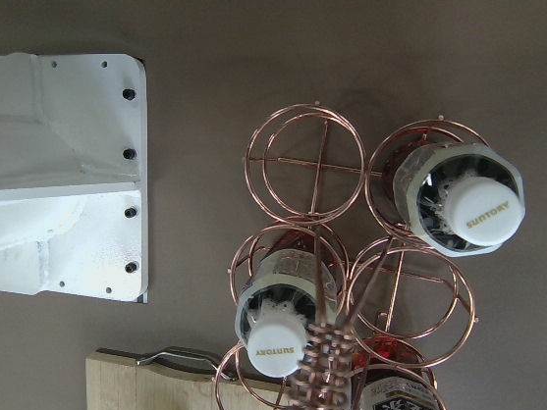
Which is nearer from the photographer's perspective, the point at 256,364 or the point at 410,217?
the point at 256,364

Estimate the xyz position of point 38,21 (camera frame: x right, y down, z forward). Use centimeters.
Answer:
(-25.1, -19.7, 48.7)

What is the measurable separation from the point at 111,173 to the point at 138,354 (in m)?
0.211

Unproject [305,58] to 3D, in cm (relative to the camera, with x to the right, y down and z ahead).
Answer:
(3.0, -13.7, 43.0)

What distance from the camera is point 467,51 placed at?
399 mm

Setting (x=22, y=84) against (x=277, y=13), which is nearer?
(x=277, y=13)

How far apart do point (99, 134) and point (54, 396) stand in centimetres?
33.4

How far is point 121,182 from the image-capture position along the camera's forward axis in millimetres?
446

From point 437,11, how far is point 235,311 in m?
0.345

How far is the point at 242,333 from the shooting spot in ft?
1.040

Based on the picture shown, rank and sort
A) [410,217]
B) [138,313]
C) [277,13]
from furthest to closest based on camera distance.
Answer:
1. [138,313]
2. [277,13]
3. [410,217]

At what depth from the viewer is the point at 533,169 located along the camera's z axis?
40.1 cm

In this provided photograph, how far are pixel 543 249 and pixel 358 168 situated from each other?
0.177 metres

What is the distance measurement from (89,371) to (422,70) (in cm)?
47.6

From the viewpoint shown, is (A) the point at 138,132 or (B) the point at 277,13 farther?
(A) the point at 138,132

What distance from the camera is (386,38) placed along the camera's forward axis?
16.23 inches

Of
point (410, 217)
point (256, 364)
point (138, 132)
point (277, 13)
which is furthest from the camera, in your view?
point (138, 132)

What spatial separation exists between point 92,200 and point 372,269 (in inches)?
11.91

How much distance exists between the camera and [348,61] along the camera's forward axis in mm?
422

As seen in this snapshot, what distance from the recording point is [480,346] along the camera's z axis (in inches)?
17.00

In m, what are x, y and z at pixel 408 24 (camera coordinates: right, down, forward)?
(0.118, -0.159, 0.407)

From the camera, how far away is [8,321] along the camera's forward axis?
1.819ft

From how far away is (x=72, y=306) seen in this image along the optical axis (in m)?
0.529
